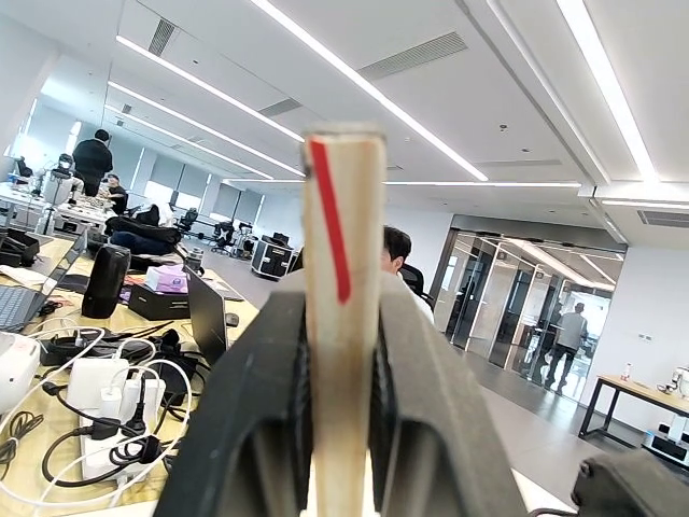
From the camera's point of view, is the surface at column 165, row 462 or the surface at column 373, row 227 farther away? the surface at column 165, row 462
Please compute the straight-line distance between the surface at column 165, row 462 and the thin pale wooden bar at column 342, row 206. about 23.7 inches
how far away is the surface at column 373, row 320 from the camera in this shot about 2.4 inches
Estimate depth: the thin pale wooden bar at column 342, row 206. about 2.2 inches
Range to the surface at column 494, row 487? about 1.8 inches
depth of the surface at column 394, row 279 about 3.2 inches
Could you work out the distance between the surface at column 394, row 279 and the surface at column 494, row 487? about 1.8 inches
Find the distance between the surface at column 54, row 452 and the camera. about 18.2 inches
